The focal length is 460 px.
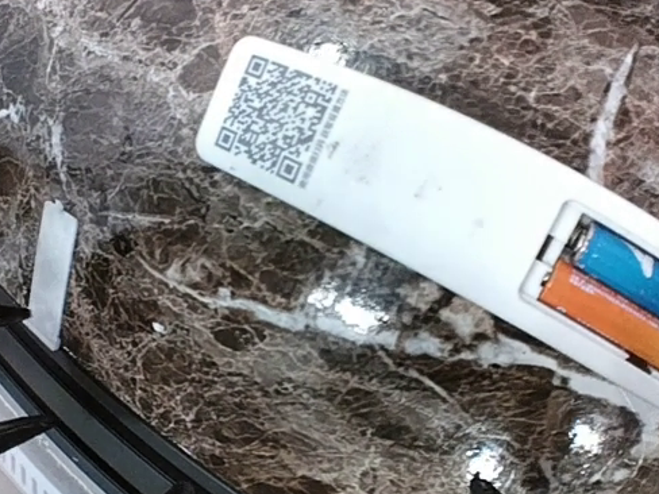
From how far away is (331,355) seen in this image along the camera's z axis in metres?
0.131

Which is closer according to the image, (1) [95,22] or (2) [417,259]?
(2) [417,259]

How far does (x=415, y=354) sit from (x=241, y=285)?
56 millimetres

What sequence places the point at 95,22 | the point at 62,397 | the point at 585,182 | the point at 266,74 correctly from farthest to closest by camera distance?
the point at 62,397, the point at 95,22, the point at 266,74, the point at 585,182

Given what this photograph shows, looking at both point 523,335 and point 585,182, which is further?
point 523,335

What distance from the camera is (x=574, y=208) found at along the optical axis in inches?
3.37

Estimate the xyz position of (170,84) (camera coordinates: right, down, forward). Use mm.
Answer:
(-53, -55, 143)

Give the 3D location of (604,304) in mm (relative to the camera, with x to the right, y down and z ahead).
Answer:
(58, 11, 86)

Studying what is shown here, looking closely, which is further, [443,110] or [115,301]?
[115,301]

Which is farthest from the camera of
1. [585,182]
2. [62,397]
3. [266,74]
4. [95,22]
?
[62,397]

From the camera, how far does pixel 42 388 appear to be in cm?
18.8

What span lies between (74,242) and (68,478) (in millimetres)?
123

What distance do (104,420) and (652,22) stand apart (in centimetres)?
23.9

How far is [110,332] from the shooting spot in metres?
0.165

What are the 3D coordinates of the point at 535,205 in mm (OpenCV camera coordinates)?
(42, -9, 88)

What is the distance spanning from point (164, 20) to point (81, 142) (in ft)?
0.190

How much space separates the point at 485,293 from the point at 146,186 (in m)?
0.115

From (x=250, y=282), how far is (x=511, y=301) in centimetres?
7.8

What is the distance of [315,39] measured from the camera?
4.87 inches

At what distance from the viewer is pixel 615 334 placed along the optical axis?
8.5cm

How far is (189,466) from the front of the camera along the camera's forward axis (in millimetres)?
157

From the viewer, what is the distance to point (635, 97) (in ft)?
0.311

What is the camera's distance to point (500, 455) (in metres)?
0.115
